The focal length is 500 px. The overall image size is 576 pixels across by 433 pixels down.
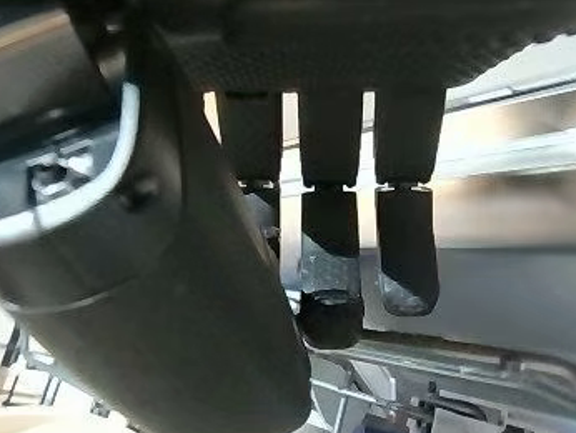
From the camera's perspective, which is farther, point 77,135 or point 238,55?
point 238,55

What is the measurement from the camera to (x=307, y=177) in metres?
0.133

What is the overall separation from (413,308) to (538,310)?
0.316 feet

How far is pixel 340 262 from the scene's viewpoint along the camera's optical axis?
0.129 meters

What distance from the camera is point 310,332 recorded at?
12.0 cm

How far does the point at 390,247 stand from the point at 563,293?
107 millimetres

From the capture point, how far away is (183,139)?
0.057m

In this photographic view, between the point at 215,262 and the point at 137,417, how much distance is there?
0.108 ft

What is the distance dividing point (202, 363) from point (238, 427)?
0.025 meters

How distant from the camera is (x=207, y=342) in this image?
6.8 centimetres

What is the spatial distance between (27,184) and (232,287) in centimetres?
2.7

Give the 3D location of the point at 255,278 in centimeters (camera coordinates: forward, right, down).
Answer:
(7.1, -0.5, 0.9)

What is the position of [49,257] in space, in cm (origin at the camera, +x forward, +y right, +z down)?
(5.2, -2.5, 0.4)

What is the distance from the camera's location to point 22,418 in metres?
0.238

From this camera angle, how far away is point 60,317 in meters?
0.057

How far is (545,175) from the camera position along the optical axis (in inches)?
8.16

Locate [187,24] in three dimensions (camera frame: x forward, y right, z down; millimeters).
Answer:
(61, -12, -22)

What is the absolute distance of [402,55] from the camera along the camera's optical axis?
0.242ft

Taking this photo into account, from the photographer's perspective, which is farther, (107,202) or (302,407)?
(302,407)

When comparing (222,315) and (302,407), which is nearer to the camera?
(222,315)
